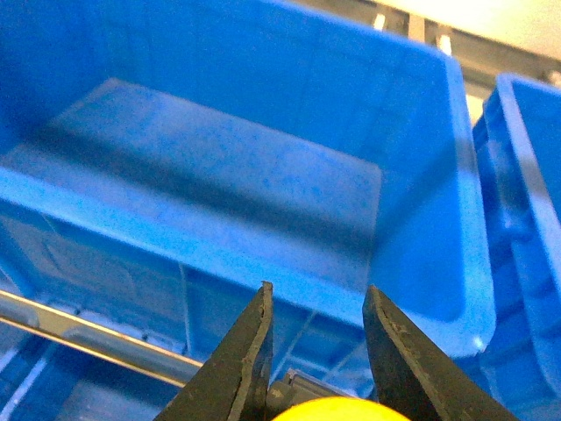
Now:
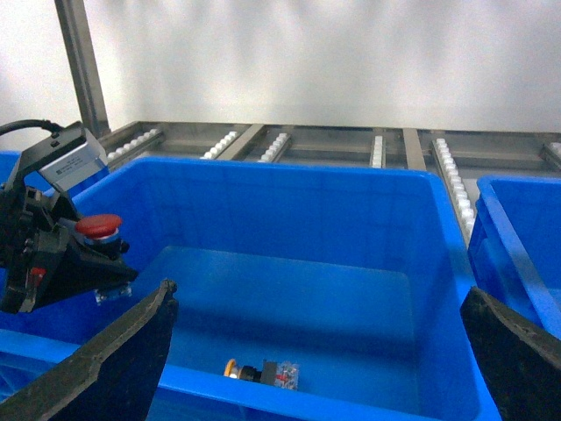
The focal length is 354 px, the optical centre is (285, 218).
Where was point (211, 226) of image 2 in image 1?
[170, 63]
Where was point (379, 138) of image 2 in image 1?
[382, 18]
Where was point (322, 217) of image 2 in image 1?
[306, 81]
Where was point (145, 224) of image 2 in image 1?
[83, 39]
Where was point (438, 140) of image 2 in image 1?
[443, 38]
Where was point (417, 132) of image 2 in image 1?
[424, 22]
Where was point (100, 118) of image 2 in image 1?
out of view
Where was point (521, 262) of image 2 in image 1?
[530, 170]
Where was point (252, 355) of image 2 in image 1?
[198, 218]
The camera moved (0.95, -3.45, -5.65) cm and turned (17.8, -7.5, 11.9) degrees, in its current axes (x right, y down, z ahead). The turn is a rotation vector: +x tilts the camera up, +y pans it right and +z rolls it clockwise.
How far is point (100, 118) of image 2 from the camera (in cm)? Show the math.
In image 1: out of view, so can't triangulate
Depth by eye ≈ 109.8 cm
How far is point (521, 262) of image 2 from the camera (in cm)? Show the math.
In image 1: (530, 170)
Lens distortion: small
Without the rotation = (530, 170) rotated by (-17.8, 7.5, -11.9) degrees = (595, 221)
Shift in x = 595 - 521 = 74 px
Pixels from centre = 595 - 285 = 310 px
Depth = (focal length · move right - pixels from centre · move ahead) / shift = (354 · 0.95 - 310 · (-5.65)) / 74 = (336.3 - (-1751.5)) / 74 = 2087.8 / 74 = 28.2 cm
